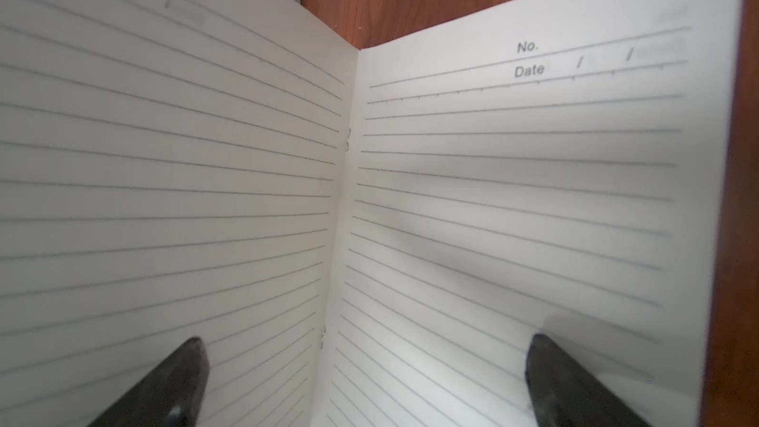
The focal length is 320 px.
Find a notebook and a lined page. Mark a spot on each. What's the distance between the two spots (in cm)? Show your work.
Notebook: pixel (243, 183), depth ≈ 11.9 cm
Lined page: pixel (541, 120), depth ≈ 10.3 cm
Gap in the image plane ≈ 10.4 cm
Depth gap = 11.9 − 10.3 = 1.6 cm
Distance = √(gap in the image plane² + depth gap²) = √(10.4² + 1.6²) = 10.5 cm
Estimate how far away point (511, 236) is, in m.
0.106
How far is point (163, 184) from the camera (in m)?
0.096
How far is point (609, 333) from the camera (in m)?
0.084
